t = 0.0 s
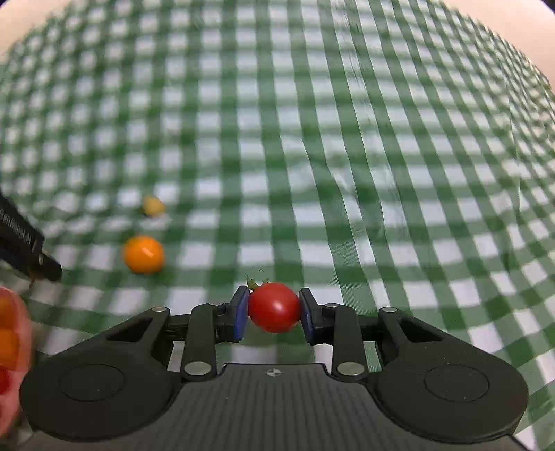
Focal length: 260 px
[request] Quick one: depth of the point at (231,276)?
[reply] Around 19.7 cm.
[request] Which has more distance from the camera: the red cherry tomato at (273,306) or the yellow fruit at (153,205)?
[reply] The yellow fruit.
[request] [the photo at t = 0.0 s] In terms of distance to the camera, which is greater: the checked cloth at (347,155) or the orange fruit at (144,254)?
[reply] The checked cloth.
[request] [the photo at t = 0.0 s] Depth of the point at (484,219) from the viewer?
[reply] Around 23.7 cm.
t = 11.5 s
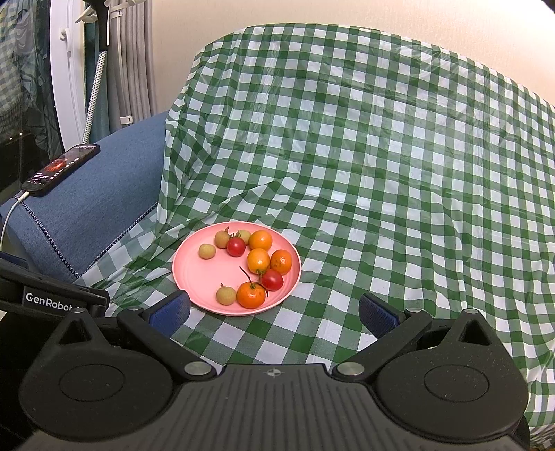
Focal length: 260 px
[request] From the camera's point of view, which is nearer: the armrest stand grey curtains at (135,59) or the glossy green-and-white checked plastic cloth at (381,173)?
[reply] The glossy green-and-white checked plastic cloth.
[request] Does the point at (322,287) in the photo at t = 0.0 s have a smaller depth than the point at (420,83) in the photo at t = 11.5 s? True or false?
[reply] True.
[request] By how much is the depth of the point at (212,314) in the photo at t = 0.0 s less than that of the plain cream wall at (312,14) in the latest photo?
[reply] 46.3 cm.
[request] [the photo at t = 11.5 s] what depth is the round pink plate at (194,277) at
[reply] Around 34.0 cm.
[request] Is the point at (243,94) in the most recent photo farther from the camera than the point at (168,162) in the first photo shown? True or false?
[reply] True.
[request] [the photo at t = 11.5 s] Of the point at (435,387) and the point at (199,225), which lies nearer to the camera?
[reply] The point at (435,387).
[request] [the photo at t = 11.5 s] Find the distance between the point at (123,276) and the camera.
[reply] Around 31.9 cm.
